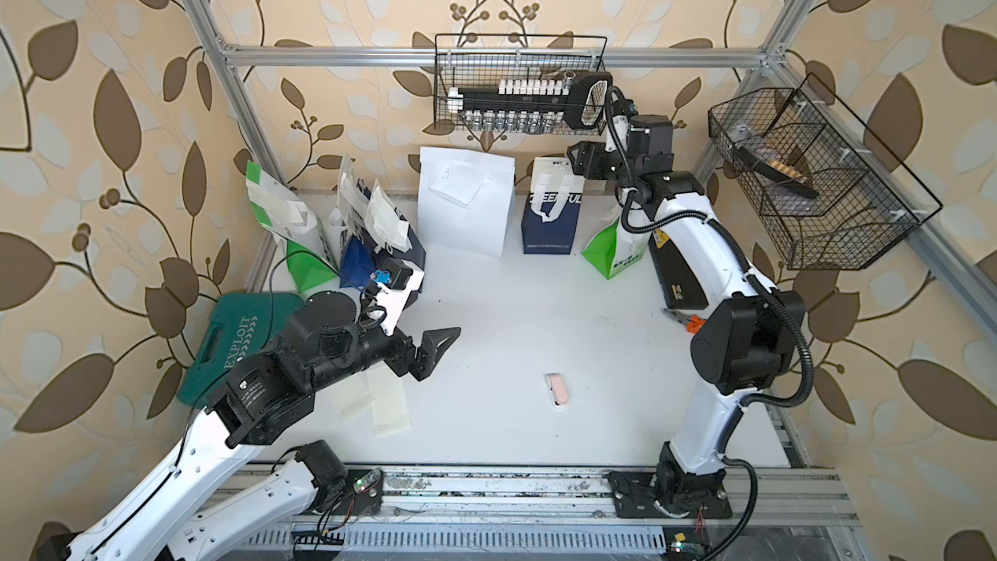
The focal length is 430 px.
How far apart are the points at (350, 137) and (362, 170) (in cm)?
10.7
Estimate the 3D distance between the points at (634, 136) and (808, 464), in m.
0.736
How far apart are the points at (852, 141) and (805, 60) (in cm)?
22.5
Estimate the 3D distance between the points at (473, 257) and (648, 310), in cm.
43.1
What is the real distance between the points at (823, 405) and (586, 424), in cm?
44.0
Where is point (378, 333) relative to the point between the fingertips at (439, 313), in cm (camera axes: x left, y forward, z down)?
7.2, -9.2, 1.0
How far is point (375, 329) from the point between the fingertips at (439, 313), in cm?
11.9
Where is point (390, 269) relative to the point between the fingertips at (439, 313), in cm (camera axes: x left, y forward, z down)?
5.5, -11.0, -7.4
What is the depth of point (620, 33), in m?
0.910
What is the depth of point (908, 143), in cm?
65.1
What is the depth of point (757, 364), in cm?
51.2
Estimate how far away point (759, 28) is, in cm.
89.8
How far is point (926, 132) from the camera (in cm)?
63.2
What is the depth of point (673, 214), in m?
0.592
